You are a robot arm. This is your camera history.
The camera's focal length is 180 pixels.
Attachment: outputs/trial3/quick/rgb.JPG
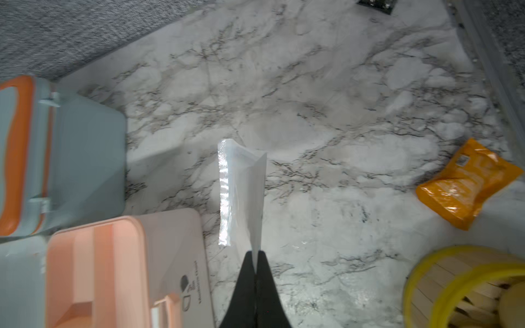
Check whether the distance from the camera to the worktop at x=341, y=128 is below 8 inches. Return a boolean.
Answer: False
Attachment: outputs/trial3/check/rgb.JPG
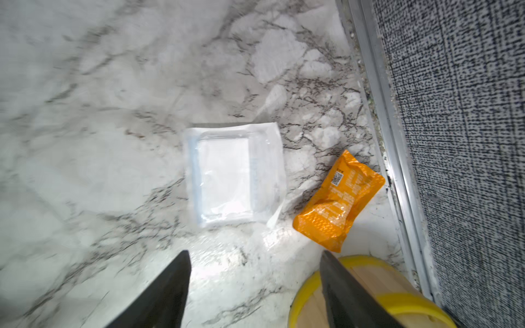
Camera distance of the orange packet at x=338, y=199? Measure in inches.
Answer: 7.5
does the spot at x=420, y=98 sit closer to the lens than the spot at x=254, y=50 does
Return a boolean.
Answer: False
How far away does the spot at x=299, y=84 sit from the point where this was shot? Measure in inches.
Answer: 7.7
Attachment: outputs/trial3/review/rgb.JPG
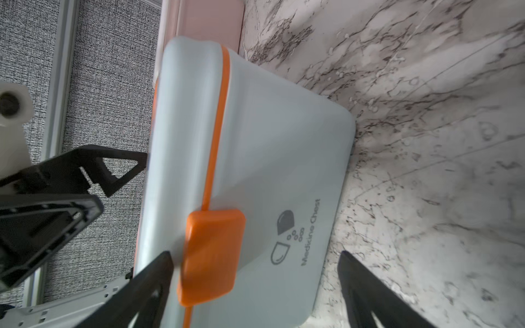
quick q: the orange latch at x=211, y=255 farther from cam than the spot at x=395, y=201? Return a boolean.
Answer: False
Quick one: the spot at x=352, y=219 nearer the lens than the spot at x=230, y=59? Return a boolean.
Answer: False
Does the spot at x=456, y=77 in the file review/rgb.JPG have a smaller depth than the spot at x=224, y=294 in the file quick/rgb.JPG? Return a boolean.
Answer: True
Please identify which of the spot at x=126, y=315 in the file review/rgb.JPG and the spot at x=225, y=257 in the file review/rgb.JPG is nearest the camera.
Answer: spot at x=126, y=315 in the file review/rgb.JPG
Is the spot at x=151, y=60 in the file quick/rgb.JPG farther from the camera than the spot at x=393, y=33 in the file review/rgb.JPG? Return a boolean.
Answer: True
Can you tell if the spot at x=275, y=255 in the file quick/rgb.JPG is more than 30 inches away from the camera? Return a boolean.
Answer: False
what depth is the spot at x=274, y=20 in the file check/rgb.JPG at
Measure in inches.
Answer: 7.3
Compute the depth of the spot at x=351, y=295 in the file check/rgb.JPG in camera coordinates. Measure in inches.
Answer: 2.6
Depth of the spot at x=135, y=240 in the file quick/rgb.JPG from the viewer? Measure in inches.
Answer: 8.2
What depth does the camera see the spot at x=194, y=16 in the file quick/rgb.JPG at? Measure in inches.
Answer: 16.1
